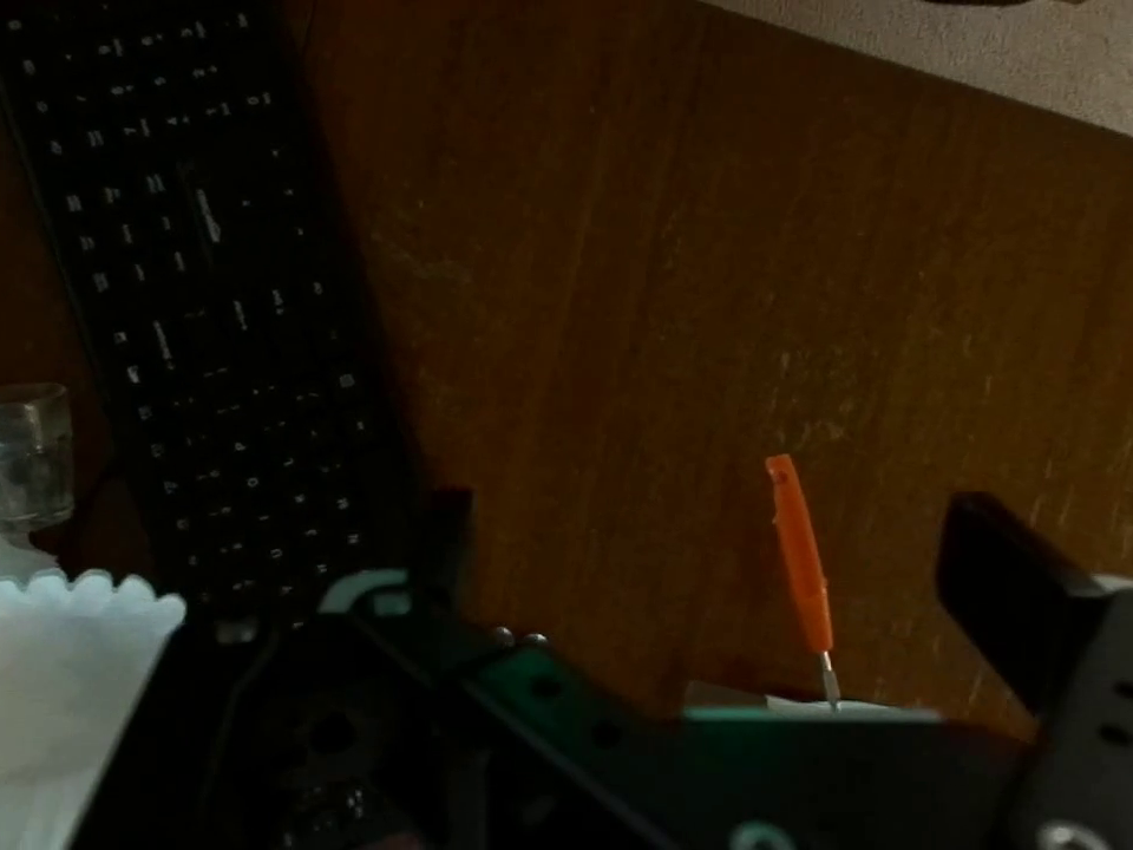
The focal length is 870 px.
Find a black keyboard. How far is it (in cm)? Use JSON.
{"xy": [149, 86], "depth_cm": 41.2}
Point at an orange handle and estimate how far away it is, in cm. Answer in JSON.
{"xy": [794, 523], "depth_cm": 43.7}
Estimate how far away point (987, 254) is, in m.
0.485
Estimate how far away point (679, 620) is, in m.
0.483
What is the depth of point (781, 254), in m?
0.472
